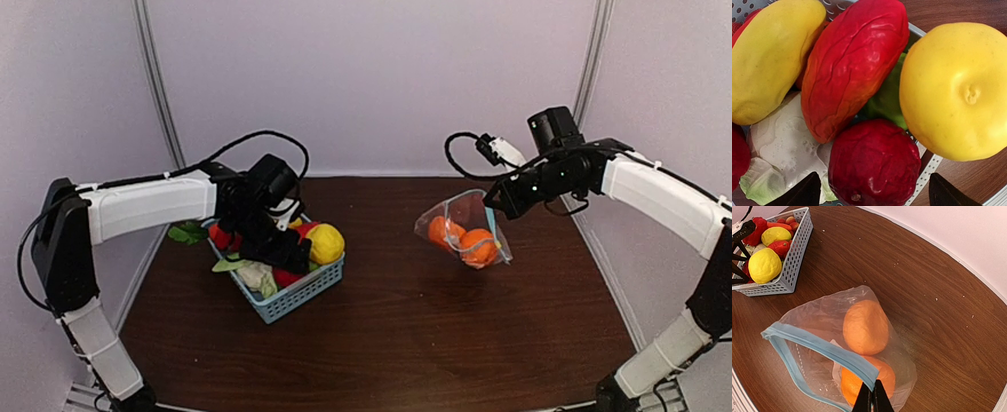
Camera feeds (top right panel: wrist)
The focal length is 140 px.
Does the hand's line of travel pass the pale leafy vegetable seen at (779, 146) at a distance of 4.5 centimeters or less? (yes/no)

no

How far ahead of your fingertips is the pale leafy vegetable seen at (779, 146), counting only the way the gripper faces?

15 millimeters

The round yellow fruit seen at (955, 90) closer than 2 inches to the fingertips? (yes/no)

no

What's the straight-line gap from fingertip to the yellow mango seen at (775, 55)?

104 millimeters

